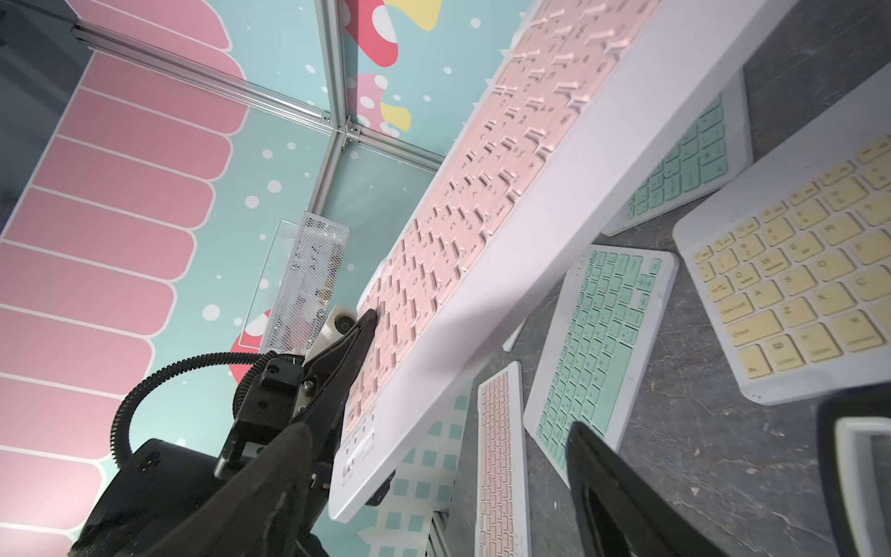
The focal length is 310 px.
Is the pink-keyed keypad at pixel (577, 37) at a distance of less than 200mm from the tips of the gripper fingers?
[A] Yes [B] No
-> A
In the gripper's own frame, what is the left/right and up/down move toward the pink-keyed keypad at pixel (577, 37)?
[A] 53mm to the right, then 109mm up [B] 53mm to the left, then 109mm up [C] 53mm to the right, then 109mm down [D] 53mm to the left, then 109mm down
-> A
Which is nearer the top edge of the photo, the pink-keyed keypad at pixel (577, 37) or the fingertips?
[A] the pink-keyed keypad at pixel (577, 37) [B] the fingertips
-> A
